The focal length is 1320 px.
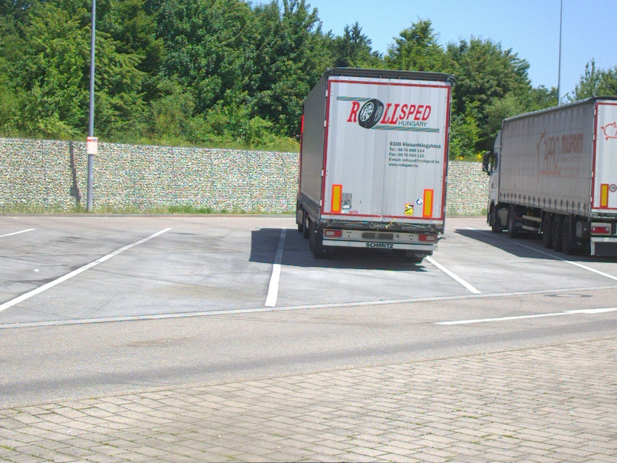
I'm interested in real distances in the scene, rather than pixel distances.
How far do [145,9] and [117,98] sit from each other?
18.5 feet

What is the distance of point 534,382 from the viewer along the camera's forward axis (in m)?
10.3

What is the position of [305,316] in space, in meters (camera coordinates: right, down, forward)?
(-0.03, 1.12, 17.44)

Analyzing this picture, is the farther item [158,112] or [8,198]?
[158,112]

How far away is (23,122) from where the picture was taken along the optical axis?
4856cm

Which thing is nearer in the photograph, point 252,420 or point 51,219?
point 252,420

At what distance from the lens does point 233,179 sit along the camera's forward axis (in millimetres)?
53459

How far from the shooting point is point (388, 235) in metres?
26.9

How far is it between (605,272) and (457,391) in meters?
19.6

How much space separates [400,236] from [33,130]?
26.2 m

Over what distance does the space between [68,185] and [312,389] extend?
1546 inches

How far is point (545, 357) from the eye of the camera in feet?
38.9

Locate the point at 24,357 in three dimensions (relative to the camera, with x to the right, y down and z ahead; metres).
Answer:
(-2.68, 1.18, 12.44)

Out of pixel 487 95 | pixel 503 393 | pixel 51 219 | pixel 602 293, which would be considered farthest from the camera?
pixel 487 95

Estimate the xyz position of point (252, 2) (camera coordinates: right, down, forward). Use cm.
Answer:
(-250, -1016, 5912)

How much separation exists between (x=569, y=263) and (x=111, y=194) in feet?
74.4

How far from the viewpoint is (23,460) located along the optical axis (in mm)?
6962

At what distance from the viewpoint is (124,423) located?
8.09 meters

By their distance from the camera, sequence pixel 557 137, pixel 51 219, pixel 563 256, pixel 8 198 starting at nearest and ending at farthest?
pixel 563 256
pixel 557 137
pixel 51 219
pixel 8 198

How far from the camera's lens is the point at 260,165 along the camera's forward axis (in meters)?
54.7

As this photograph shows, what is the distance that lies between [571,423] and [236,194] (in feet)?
148

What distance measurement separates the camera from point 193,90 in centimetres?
5423

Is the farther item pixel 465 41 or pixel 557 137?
pixel 465 41
